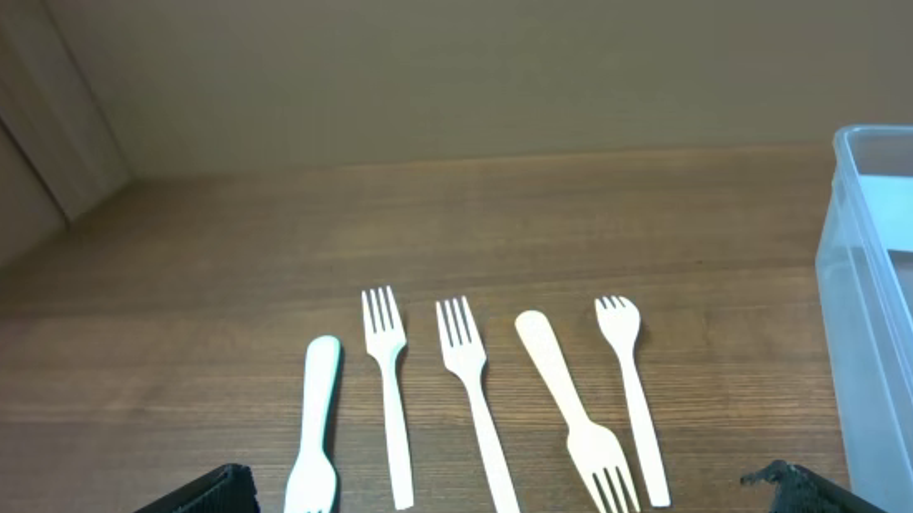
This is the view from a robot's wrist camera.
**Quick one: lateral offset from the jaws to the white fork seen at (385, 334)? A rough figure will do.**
Approximately 9 centimeters left.

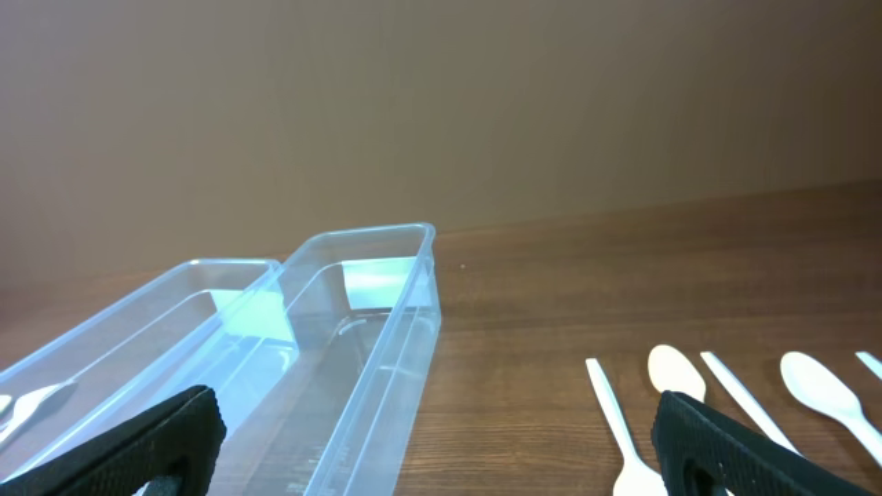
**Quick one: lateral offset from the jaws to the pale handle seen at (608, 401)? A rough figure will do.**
Approximately 12 centimeters right.

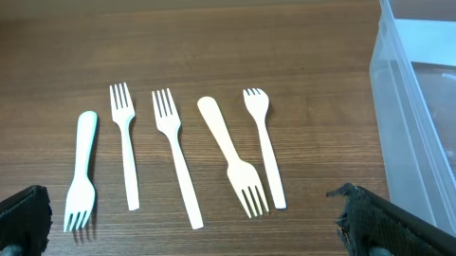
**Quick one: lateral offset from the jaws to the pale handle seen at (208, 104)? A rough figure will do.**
Approximately 1 centimeter right.

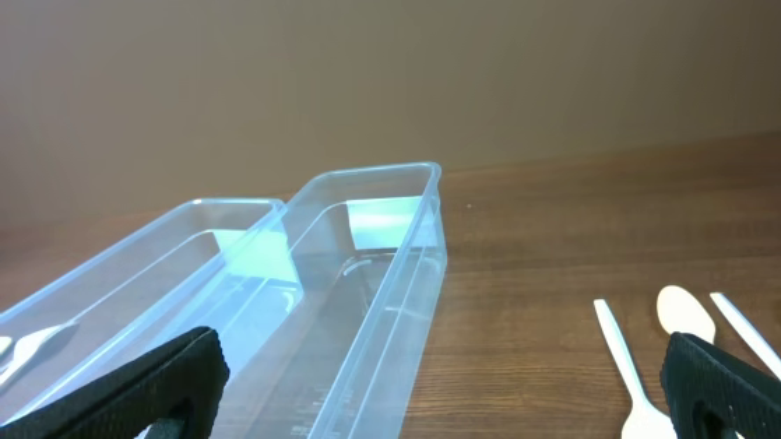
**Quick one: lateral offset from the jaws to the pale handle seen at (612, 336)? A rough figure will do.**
Approximately 12 centimeters right.

